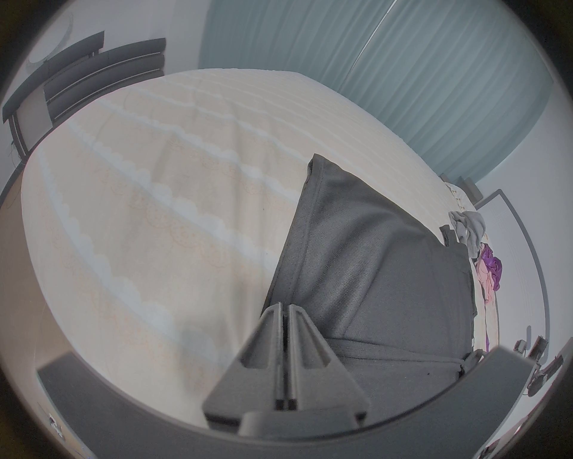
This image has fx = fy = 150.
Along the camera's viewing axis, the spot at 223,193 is 13.1 centimetres out.
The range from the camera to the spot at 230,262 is 10.8 centimetres.
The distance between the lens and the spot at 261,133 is 19.7 centimetres.
